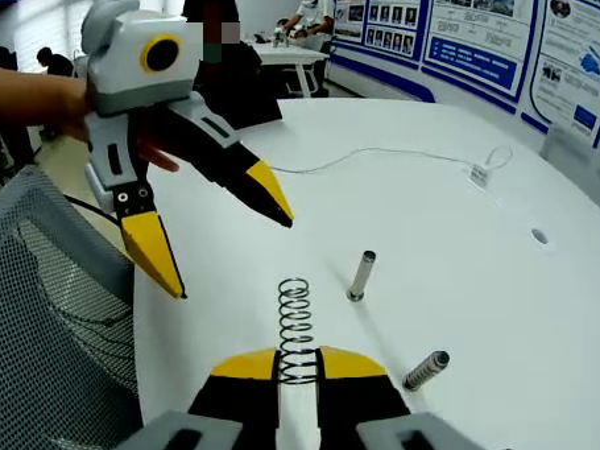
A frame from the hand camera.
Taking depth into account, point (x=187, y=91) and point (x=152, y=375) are 22.8 centimetres apart.
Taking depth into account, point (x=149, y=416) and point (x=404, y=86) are 336.9 centimetres apart.
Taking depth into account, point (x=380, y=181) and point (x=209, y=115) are 31.6 centimetres apart.
